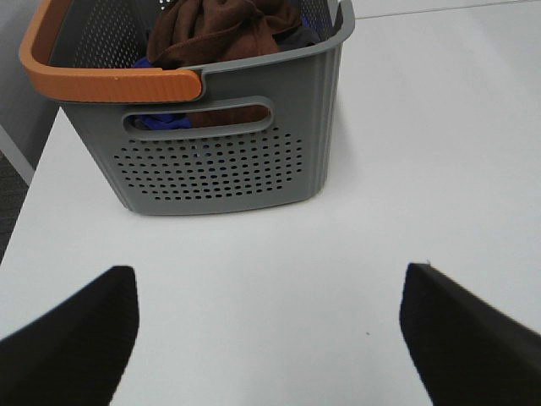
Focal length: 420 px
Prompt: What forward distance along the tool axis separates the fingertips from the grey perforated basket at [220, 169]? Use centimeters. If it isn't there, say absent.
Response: 26.9

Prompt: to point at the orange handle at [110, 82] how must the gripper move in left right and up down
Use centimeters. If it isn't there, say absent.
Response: 11.1 left, 3.4 up

